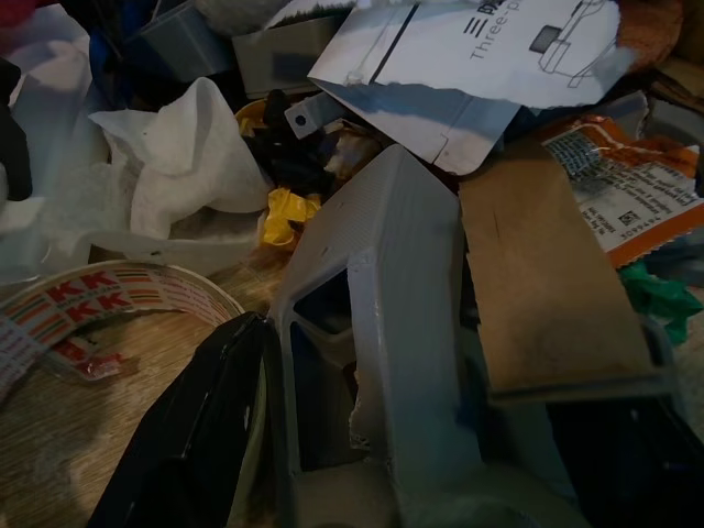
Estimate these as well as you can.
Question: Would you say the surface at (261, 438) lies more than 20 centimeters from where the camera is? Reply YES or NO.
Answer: NO

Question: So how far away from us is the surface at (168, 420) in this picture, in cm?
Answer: 7.2 centimeters

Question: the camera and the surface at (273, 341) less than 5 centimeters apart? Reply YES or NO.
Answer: NO

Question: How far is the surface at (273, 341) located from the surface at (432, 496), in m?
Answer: 0.051 meters

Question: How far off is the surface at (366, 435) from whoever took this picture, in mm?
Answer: 76 millimeters

